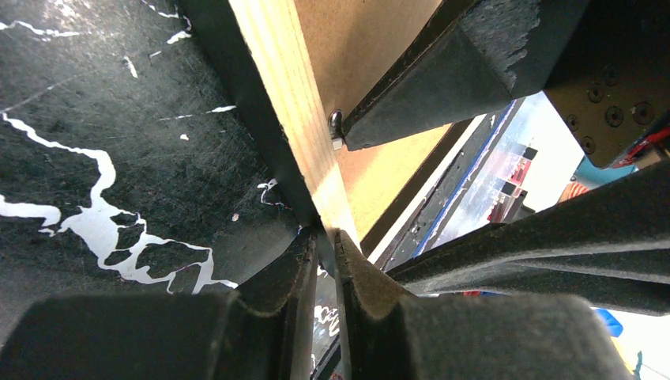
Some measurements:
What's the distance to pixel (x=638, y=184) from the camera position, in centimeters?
5.8cm
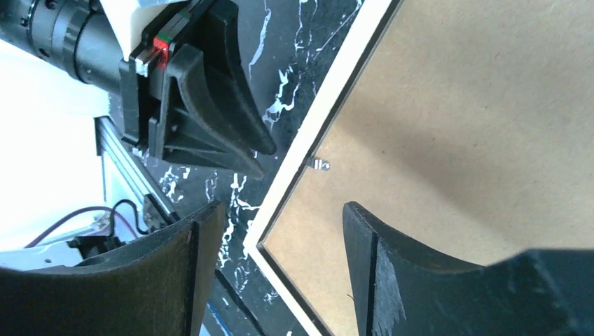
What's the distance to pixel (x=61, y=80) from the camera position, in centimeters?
51.5cm
